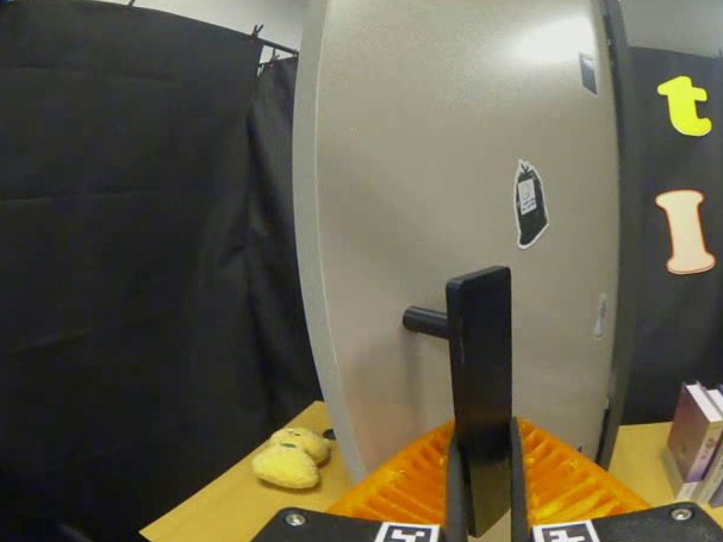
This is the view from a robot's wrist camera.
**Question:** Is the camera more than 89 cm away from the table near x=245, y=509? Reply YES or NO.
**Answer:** NO

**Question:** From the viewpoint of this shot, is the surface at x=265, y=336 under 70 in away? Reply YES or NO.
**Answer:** YES

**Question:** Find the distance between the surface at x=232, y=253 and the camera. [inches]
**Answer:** 51.7 in

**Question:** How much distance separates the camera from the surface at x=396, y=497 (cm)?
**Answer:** 9.6 cm

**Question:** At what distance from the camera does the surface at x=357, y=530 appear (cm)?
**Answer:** 7.0 cm

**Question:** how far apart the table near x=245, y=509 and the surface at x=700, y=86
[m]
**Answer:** 2.100 m

